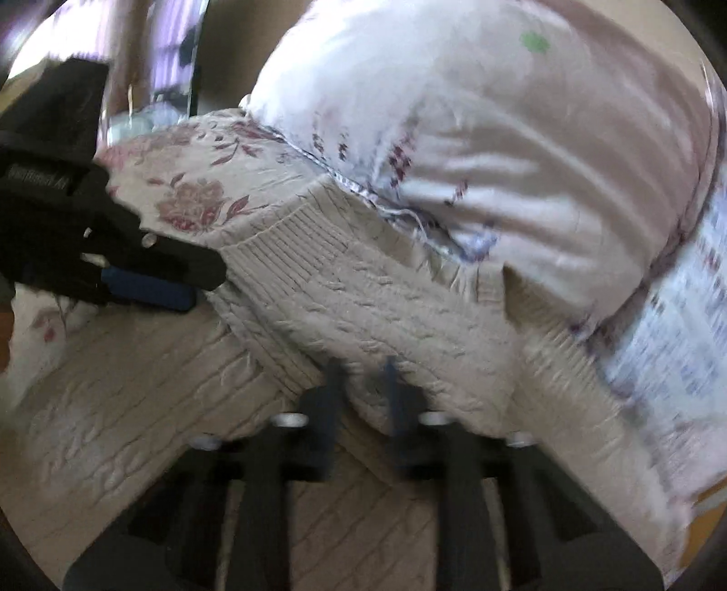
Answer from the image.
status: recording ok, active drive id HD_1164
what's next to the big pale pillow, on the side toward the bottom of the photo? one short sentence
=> a beige cable-knit garment is lying next to the pillow.
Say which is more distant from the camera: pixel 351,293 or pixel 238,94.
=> Pixel 238,94 is the farther one.
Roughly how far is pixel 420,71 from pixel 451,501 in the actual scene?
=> About 24.2 centimetres apart.
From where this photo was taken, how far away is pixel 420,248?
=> Roughly 22.6 centimetres from the viewpoint.
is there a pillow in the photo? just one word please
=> yes
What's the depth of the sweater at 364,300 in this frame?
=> The camera is 14.9 centimetres from the sweater at 364,300.
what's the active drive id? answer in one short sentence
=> the active drive id is HD_1164.
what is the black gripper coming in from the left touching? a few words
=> the edge of some beige knit fabric
